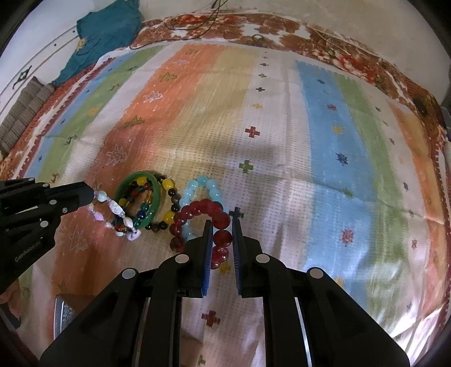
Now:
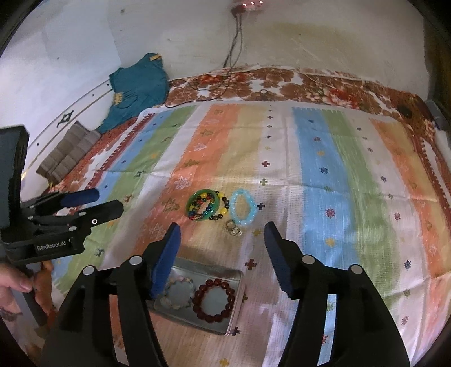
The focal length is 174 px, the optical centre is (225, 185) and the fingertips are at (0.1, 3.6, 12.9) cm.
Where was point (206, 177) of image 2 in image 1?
[150, 147]
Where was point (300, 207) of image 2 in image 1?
[305, 226]
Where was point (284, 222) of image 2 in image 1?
[276, 252]
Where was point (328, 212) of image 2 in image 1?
[344, 235]
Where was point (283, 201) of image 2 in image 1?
[277, 211]
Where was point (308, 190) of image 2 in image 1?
[321, 192]
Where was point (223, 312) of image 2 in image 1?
out of view
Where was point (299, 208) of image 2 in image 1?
[303, 226]
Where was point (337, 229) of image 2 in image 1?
[351, 263]
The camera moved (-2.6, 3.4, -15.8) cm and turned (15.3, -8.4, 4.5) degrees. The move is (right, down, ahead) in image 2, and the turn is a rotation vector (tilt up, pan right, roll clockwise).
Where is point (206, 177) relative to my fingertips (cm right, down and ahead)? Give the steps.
Match in image 1: (150, 147)
Lens distortion: too large to triangulate
Depth by eye ~ 38.4 cm
Right of the camera = (x - centre x) * depth / focal length = (206 - 225) * 38.4 / 174 = -4.2 cm
Down from the camera = (y - centre y) * depth / focal length = (177 - 185) * 38.4 / 174 = -1.8 cm
Offset = (right, down, depth) - fingertips = (-4.2, -1.8, 38.4) - (0.1, 3.6, 12.9) = (-4.3, -5.4, 25.5) cm
Would the fingertips close on that exact spot? no
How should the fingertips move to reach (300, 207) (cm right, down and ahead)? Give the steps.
Match in image 1: (305, 226)
Lens distortion: small
Corrected for the turn = (305, 226) rotated by (-15.3, 8.4, -4.5) degrees = (355, 277)
Shift in y = 277 - 207 = 70 px
Pixels from centre = 277 - 185 = 92 px
Depth = (focal length * move down - pixels from centre * move ahead) / shift = (174 * 3.4 - 92 * (-15.8)) / 70 = (591.6 - (-1453.6)) / 70 = 2045.2 / 70 = 29.2 cm
Right of the camera ~ 13.5 cm
Down from the camera ~ 4.0 cm
Offset = (right, down, depth) - fingertips = (13.5, 4.0, 29.2) - (0.1, 3.6, 12.9) = (13.4, 0.4, 16.3) cm
Would the fingertips close on that exact spot? no
